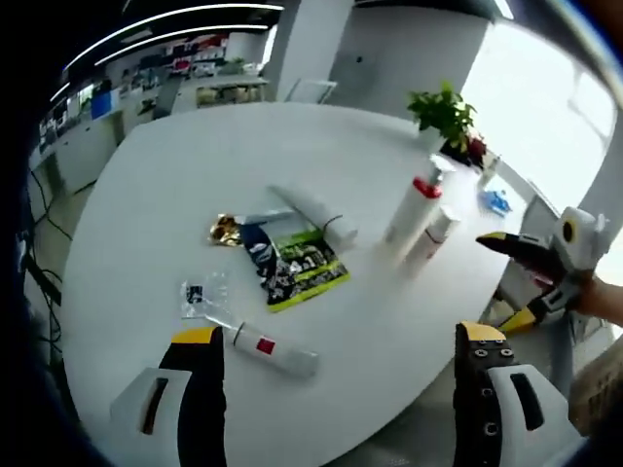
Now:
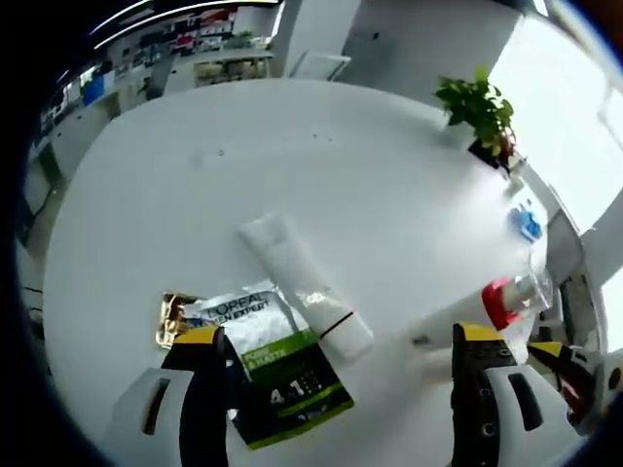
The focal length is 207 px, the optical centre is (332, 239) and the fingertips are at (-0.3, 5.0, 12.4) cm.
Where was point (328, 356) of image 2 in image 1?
[330, 244]
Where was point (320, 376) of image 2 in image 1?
[325, 255]
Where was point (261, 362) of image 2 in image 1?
[285, 244]
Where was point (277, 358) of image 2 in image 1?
[297, 242]
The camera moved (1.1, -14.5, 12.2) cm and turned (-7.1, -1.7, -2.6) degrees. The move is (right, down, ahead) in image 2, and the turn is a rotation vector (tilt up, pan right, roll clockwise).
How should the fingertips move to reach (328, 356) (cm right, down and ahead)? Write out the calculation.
In image 1: (330, 244)
Lens distortion: too large to triangulate
Depth by eye ≈ 18.0 cm
Right of the camera ≈ -0.4 cm
Down from the camera ≈ 11.5 cm
Offset = (right, down, depth) - fingertips = (-0.4, 11.5, 18.0) - (-0.3, 5.0, 12.4) = (-0.1, 6.5, 5.6) cm
Between the fingers? no
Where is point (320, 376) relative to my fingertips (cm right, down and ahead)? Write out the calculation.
In image 1: (325, 255)
Lens distortion: too large to triangulate
Depth by eye ≈ 16.6 cm
Right of the camera ≈ -1.1 cm
Down from the camera ≈ 13.0 cm
Offset = (right, down, depth) - fingertips = (-1.1, 13.0, 16.6) - (-0.3, 5.0, 12.4) = (-0.8, 8.0, 4.2) cm
Between the fingers? no
